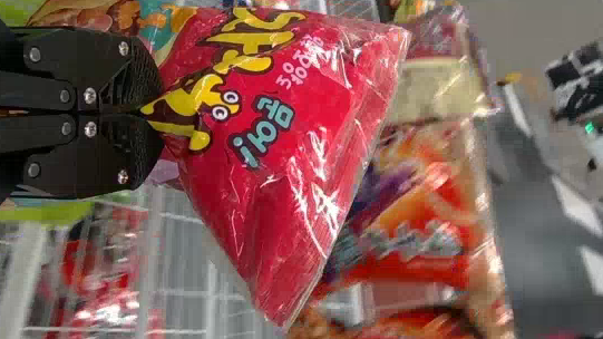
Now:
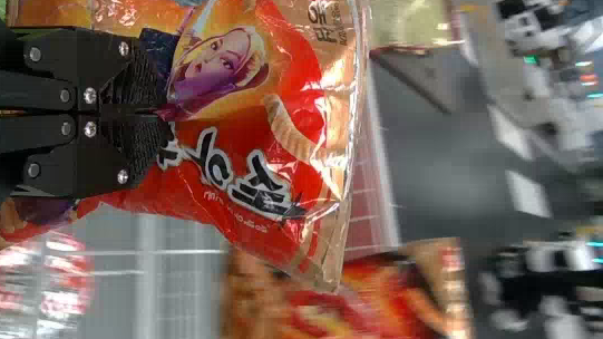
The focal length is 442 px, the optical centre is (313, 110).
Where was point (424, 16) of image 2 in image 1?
[461, 89]
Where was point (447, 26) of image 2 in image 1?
[483, 98]
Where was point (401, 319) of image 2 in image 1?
out of view
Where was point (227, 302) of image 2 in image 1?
out of view
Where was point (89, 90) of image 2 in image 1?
on the gripper
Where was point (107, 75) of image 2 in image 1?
on the gripper
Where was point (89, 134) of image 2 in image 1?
on the gripper
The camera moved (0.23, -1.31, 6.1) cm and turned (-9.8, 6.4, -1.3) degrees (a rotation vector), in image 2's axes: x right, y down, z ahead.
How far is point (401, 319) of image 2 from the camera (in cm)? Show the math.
In image 1: out of view, so can't triangulate
Depth ≈ 32.6 cm
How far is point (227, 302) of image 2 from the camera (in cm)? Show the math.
In image 1: out of view, so can't triangulate
Depth ≈ 35.1 cm
